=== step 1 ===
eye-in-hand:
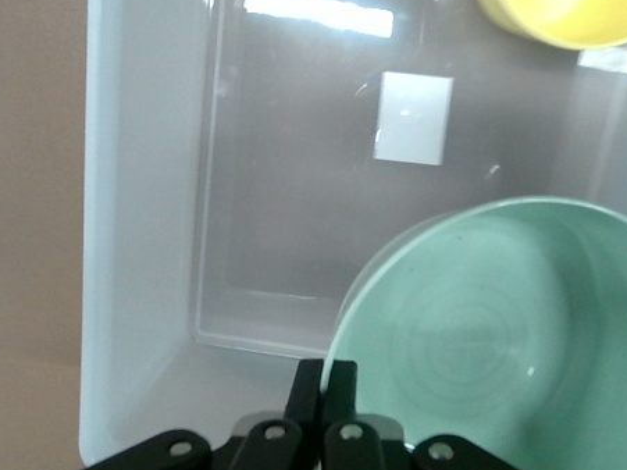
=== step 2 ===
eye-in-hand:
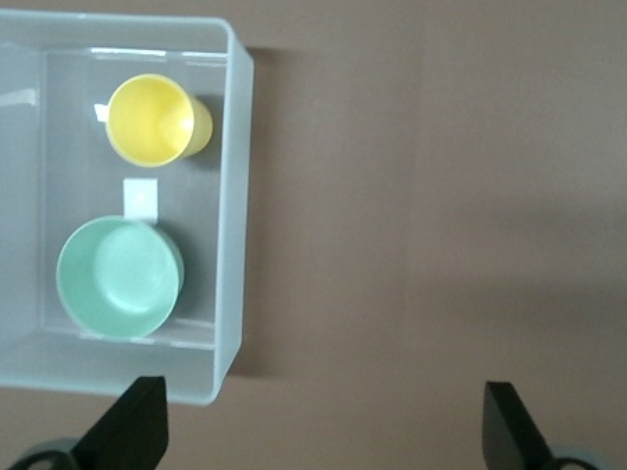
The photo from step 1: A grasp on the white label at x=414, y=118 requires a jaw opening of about 0.04 m.
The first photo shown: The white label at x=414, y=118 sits 0.28 m from the camera.
